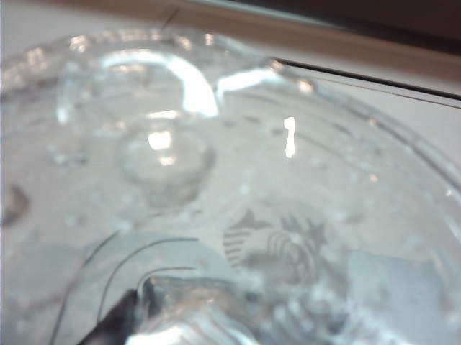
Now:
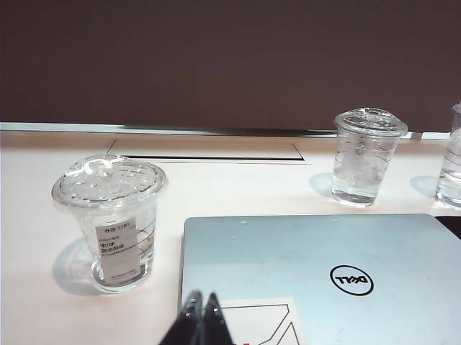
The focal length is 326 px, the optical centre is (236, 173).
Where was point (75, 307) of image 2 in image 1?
out of view
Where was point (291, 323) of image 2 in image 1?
out of view
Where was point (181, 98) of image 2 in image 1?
out of view
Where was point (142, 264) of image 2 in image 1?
out of view
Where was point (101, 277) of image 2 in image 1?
out of view
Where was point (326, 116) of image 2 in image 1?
out of view
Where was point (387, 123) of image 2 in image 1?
out of view
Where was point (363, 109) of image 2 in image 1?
out of view
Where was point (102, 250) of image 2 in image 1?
out of view
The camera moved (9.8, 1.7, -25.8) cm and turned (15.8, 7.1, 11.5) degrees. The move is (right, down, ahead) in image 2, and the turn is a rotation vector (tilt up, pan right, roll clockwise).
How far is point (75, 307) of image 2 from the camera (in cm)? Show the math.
Same point in image 1: out of view, so can't triangulate
Depth ≈ 29.9 cm
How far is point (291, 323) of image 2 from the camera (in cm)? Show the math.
Same point in image 1: out of view, so can't triangulate
Depth ≈ 27.2 cm
